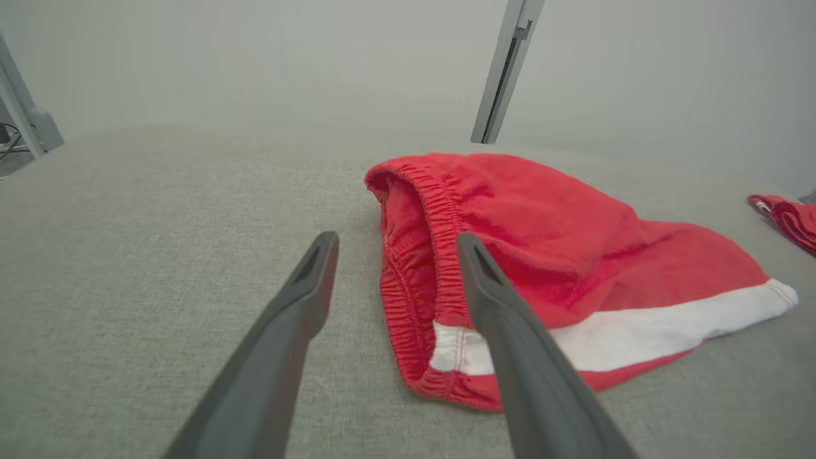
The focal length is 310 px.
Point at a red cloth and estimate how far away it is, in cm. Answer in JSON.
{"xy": [635, 285], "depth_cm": 20.9}
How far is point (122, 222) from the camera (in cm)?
22.4
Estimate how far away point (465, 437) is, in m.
0.146
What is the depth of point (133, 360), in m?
0.152
